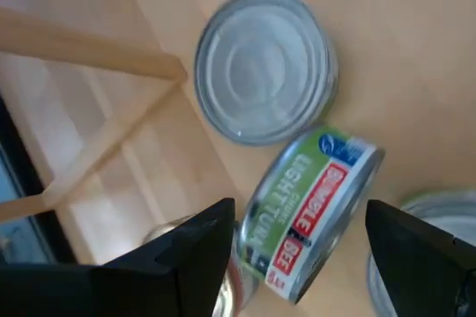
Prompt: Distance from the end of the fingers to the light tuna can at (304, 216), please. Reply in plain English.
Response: The separation between the fingertips and the light tuna can at (304, 216) measures 3 millimetres.

